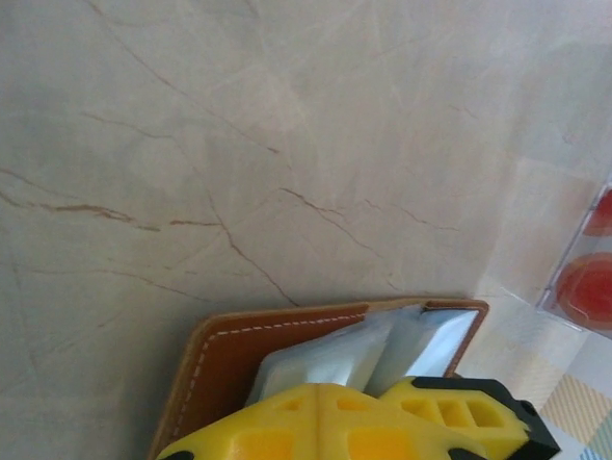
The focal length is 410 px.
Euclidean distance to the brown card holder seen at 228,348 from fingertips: 2.6 cm
